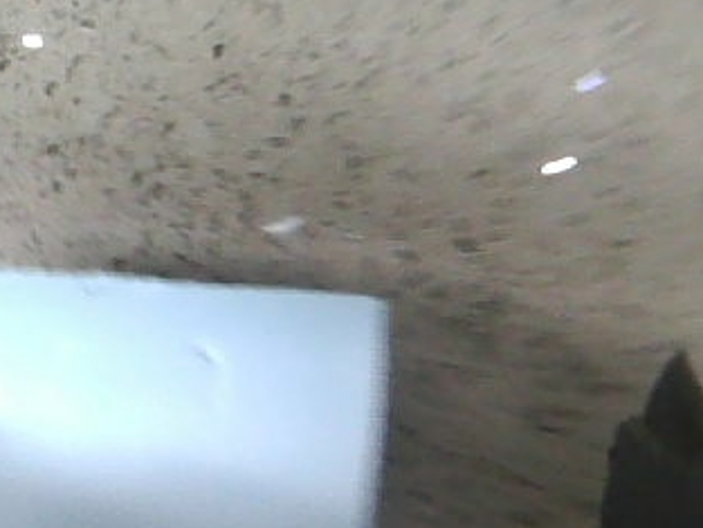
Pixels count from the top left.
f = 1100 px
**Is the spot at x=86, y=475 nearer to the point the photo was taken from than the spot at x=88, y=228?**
yes

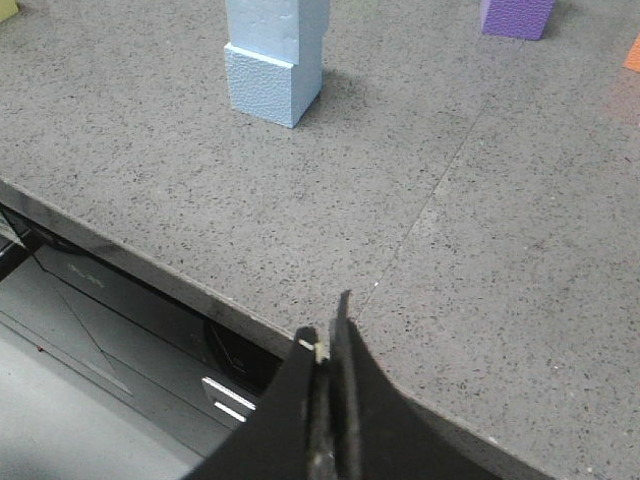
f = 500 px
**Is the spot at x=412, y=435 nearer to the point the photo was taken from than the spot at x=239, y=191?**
yes

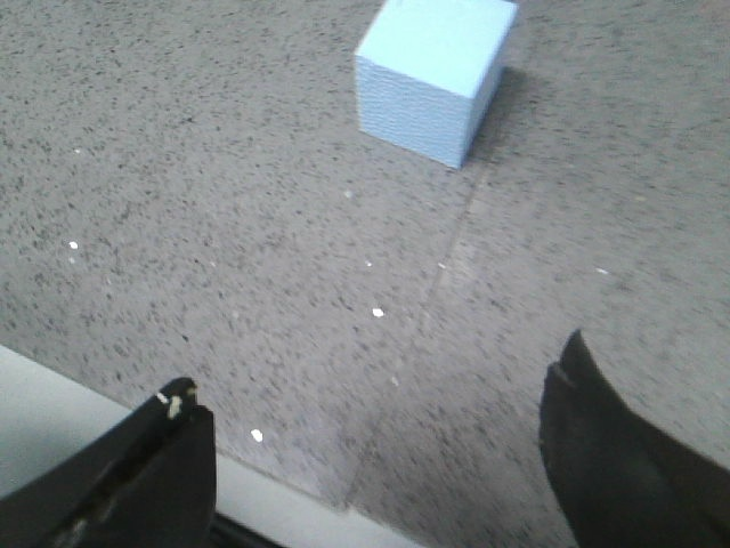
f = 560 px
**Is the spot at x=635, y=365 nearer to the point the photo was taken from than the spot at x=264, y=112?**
yes

